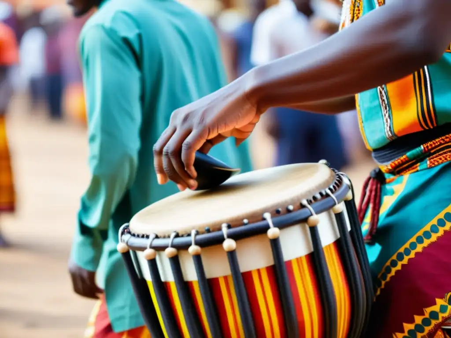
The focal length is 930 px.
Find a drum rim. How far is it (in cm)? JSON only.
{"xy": [245, 229], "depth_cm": 133.0}
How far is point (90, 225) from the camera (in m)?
1.941
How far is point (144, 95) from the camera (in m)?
2.054
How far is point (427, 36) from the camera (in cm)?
123.6
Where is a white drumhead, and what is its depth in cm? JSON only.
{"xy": [234, 201], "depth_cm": 142.5}
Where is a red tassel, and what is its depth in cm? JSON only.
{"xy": [371, 202], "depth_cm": 154.6}
